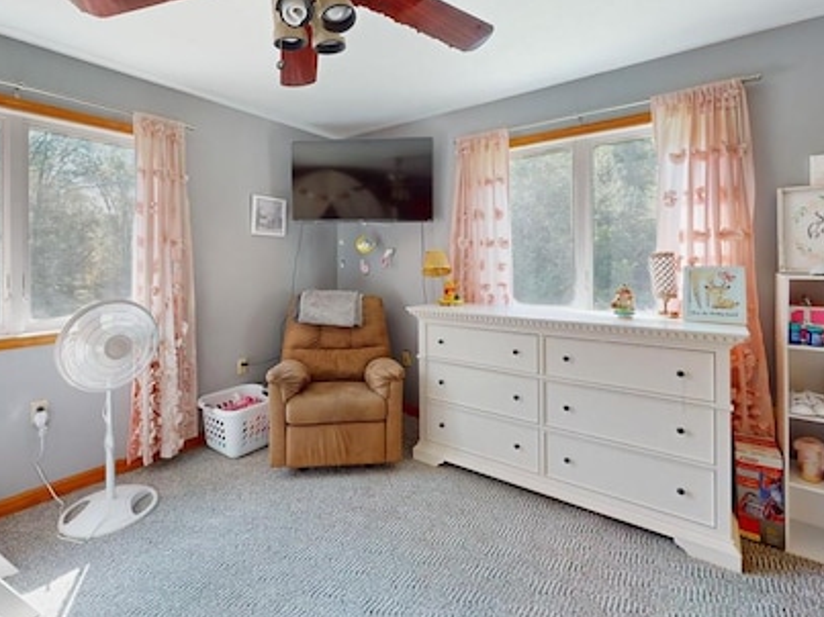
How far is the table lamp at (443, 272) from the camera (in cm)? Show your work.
Opposite edges: (430, 249), (450, 305)
Physical span ≈ 39.0 cm
Span in pixels = √((450 - 430)² + (305 - 249)²) = 59 px
Focal length ≈ 440 px
Depth = focal length × physical span / span in pixels = 440 × 39.0 / 59 = 290.8 cm
